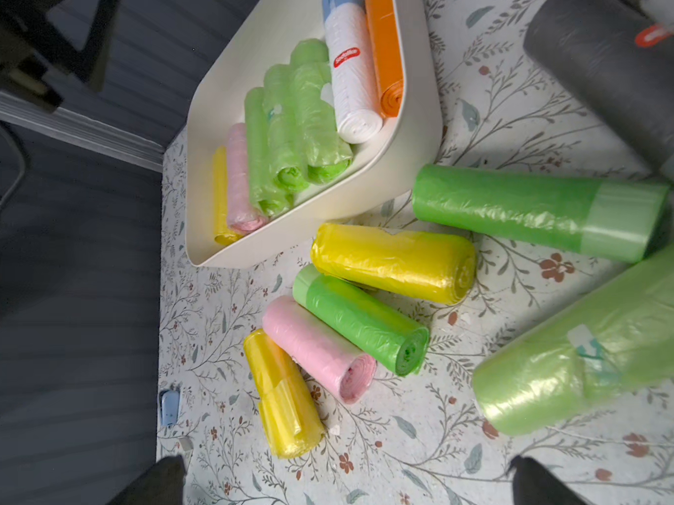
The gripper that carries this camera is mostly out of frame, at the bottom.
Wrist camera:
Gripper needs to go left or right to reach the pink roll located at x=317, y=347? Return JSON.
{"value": "left"}
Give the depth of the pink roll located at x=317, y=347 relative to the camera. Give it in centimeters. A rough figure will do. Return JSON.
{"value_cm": 31}
